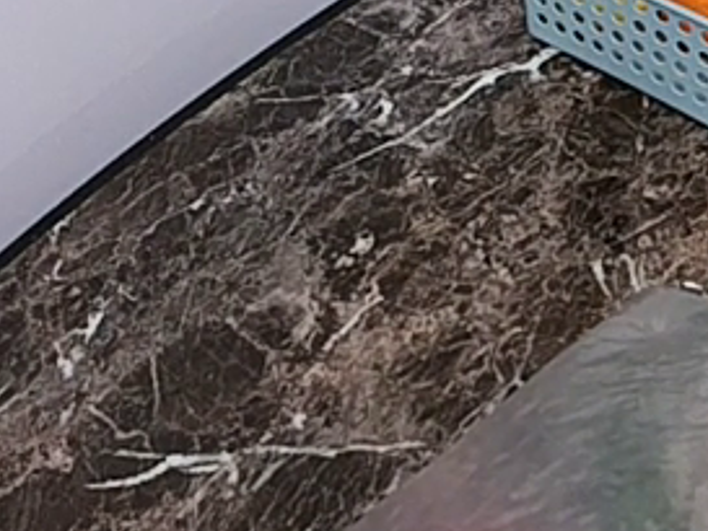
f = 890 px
the spot at 89,195 to the spot at 483,281 depth separation ... 11.6 centimeters.
deeper of the spot at 200,73 and the spot at 626,99 ... The spot at 200,73.
real distance the spot at 626,99 to the spot at 200,73 ... 28.7 centimeters.
farther item, the spot at 452,177 vs the spot at 411,37 ... The spot at 411,37.
sensor-to-spot at 169,45 distance ... 57.7 centimeters.
Euclidean distance the spot at 411,37 to the spot at 169,45 ... 16.2 centimeters.
distance between the spot at 89,195 and the spot at 452,177 ... 24.1 centimeters.
